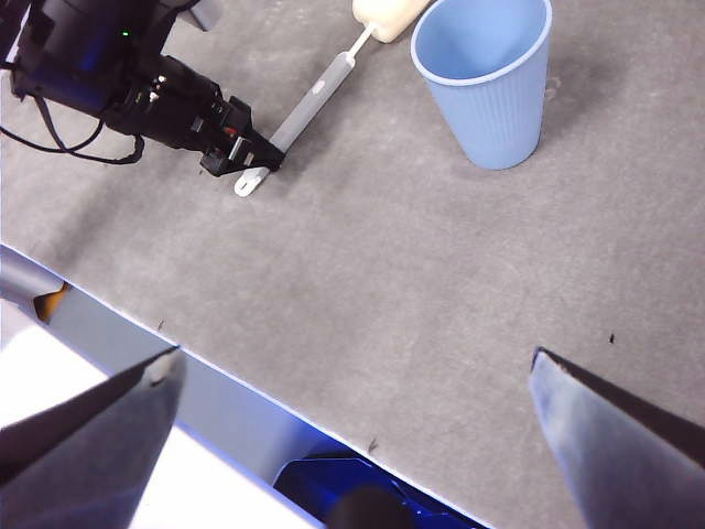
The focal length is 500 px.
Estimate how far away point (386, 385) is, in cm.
33.5
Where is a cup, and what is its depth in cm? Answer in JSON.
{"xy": [485, 77], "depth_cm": 27.8}
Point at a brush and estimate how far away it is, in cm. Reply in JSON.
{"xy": [314, 99], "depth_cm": 45.3}
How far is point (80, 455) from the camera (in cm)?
8.7
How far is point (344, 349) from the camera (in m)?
0.357
